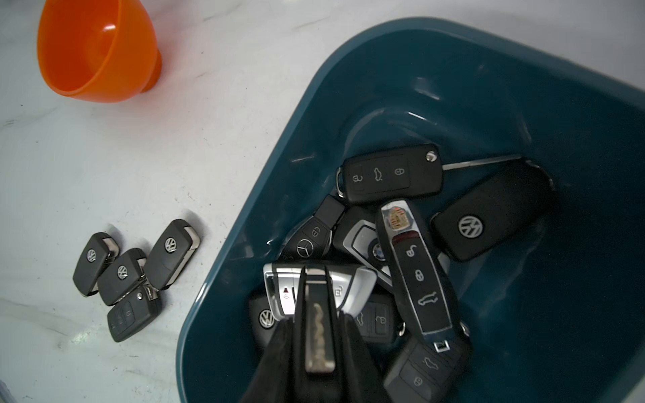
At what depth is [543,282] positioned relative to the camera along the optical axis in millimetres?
127

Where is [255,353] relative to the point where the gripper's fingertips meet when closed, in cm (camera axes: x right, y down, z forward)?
(-4.7, 6.2, 8.5)

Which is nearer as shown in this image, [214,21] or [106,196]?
[214,21]

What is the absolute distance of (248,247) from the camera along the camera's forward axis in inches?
5.75

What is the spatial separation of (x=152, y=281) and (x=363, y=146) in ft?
0.735

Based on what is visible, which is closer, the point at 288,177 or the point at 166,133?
the point at 288,177

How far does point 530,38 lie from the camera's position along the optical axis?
14.7 centimetres

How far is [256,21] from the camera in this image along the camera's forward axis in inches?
8.24

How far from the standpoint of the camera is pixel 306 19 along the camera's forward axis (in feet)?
0.637

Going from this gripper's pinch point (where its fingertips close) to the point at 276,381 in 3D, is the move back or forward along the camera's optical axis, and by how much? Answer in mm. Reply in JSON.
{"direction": "back", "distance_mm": 31}

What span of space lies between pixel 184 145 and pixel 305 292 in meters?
0.209

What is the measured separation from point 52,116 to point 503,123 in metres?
0.487

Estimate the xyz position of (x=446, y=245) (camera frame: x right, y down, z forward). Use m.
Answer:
(0.083, 0.026, 0.141)

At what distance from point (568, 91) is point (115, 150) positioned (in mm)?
370

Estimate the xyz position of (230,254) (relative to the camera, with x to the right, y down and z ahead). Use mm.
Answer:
(-49, 29, 133)

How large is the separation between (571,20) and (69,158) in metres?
0.491

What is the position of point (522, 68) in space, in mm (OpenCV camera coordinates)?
(89, -52, 95)

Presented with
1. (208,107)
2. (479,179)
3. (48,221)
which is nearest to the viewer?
(479,179)

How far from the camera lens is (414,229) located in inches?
5.35

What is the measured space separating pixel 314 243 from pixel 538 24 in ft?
0.655

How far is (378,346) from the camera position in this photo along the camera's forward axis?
0.160 m

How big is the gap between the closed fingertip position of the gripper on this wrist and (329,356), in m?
0.032

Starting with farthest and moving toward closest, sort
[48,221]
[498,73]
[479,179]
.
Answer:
1. [48,221]
2. [479,179]
3. [498,73]

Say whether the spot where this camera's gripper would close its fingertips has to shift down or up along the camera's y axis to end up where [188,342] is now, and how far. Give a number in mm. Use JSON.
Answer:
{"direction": "down", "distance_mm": 31}

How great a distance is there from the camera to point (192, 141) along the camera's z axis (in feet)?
0.740

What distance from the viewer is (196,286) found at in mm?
218

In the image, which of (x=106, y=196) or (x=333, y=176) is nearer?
(x=333, y=176)
